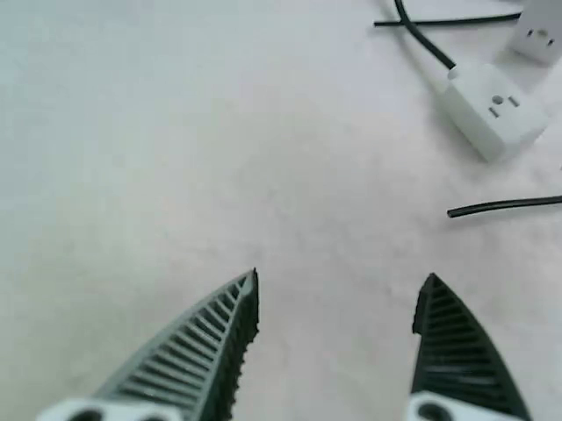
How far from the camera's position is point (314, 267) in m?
0.207

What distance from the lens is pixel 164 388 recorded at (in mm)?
81

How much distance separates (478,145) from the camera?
0.213m

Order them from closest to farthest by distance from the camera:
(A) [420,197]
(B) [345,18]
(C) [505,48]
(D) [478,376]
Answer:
(D) [478,376]
(A) [420,197]
(C) [505,48]
(B) [345,18]

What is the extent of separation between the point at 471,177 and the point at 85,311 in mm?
220

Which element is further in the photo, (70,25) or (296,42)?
(70,25)

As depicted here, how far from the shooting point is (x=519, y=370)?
0.575 ft

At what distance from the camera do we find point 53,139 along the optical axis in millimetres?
267

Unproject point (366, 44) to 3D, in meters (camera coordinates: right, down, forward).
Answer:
(0.055, -0.109, 0.260)

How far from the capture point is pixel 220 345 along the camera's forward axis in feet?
0.305

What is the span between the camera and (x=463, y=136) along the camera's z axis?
22.4 cm

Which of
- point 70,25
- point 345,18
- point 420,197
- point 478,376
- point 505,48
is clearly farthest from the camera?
point 70,25

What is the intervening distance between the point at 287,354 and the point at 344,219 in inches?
2.98

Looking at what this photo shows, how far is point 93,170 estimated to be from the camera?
0.828ft

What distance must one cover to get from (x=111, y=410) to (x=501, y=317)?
17.5 cm

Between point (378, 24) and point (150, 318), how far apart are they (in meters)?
0.229

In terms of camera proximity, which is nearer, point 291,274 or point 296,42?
point 291,274

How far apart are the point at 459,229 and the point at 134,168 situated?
0.192m

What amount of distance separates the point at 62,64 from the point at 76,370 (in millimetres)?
218

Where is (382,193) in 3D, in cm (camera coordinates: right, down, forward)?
(5.5, -0.9, 21.8)

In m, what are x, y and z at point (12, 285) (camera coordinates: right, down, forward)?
(-0.155, 0.043, 0.228)

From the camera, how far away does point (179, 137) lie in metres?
0.253

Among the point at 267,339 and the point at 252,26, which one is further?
the point at 252,26
